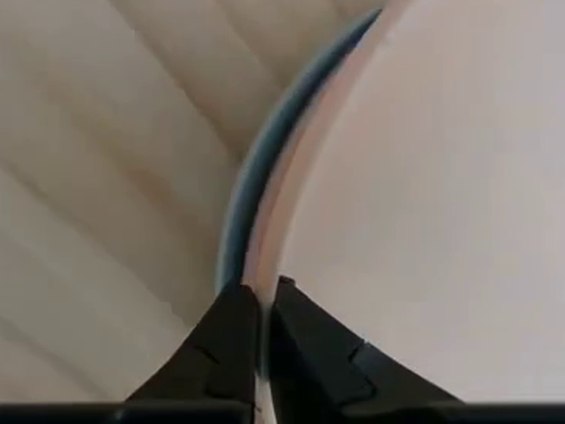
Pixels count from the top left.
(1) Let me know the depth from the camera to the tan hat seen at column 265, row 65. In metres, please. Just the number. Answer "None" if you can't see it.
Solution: None
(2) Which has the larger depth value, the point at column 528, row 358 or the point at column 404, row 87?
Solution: point at column 528, row 358
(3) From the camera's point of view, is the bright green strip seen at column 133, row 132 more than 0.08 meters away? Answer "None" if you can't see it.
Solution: None
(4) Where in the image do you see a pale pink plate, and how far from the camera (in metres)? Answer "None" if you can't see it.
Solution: column 500, row 147, 0.132 meters
